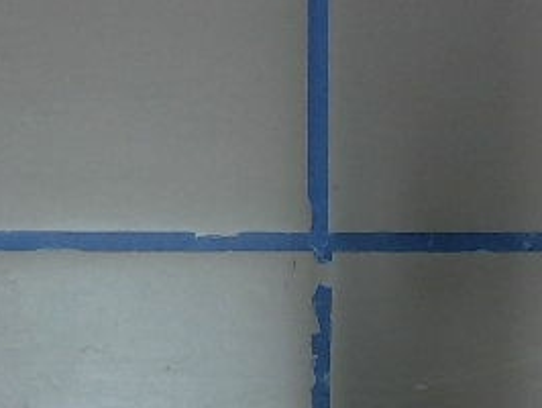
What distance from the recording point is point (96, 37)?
0.475m

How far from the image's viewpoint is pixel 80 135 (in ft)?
1.562

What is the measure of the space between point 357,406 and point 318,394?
0.021 meters

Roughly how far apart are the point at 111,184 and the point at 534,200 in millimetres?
211

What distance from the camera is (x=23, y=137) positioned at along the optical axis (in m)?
0.477

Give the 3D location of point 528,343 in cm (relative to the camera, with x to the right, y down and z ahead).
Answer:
(13.1, 7.1, 47.2)

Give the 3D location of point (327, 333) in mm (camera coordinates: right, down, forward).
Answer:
(28, 66, 475)

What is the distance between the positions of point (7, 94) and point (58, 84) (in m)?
0.026

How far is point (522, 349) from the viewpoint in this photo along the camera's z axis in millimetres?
473

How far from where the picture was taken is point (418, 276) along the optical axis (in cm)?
47.4

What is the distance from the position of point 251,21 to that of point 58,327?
0.591ft

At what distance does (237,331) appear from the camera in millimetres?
476

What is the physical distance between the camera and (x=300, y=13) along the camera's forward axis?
1.553ft

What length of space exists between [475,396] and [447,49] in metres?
0.174

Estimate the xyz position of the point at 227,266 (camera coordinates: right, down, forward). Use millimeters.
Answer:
(-22, 31, 475)

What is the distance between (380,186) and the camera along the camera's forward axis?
47.4 cm

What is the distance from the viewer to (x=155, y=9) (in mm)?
475

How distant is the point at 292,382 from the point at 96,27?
0.200 m
